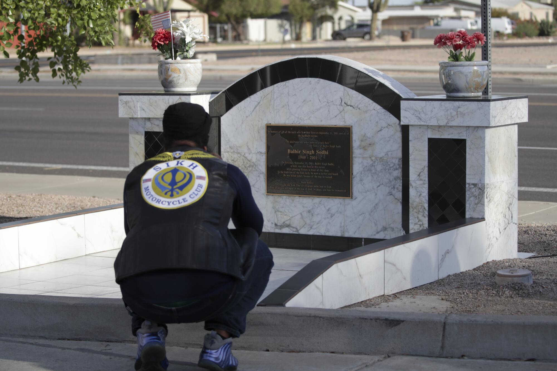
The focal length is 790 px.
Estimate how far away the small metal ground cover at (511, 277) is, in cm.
588.7
